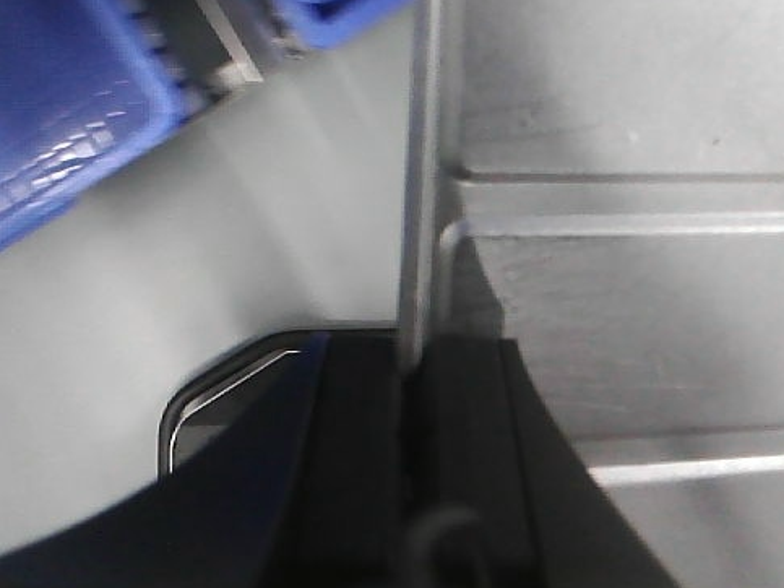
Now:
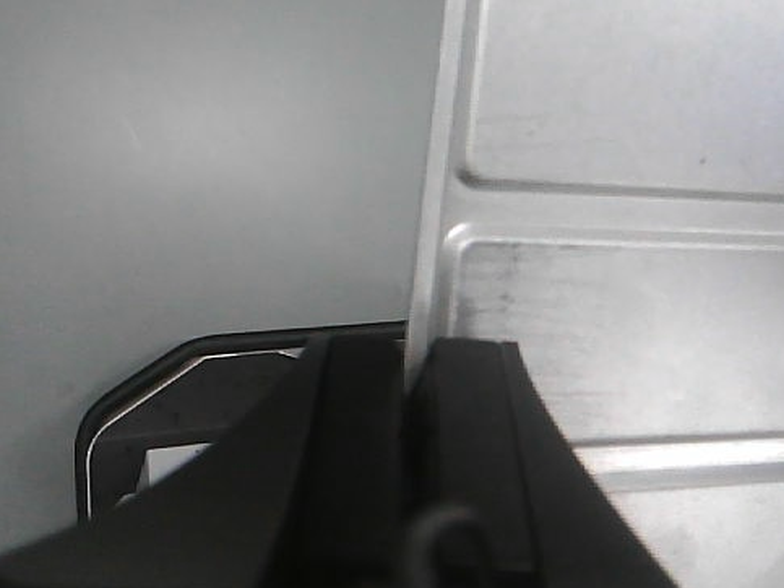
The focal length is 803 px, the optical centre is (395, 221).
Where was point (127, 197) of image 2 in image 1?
[211, 192]
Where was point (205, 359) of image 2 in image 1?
[286, 354]
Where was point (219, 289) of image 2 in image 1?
[298, 286]
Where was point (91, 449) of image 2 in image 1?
[174, 437]
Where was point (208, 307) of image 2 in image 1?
[286, 303]
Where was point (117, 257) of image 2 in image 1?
[200, 251]
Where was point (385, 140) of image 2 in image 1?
hidden
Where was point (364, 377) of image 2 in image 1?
on the gripper
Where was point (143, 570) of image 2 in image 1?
on the gripper
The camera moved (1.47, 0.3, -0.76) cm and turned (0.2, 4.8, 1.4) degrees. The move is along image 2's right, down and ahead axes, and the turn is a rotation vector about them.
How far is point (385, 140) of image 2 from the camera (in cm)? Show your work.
In image 1: hidden, so can't triangulate
Depth by eye ≈ 106.3 cm
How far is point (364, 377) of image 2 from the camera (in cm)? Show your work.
In image 1: it moves with the camera, so can't triangulate
Depth by eye ≈ 10.8 cm
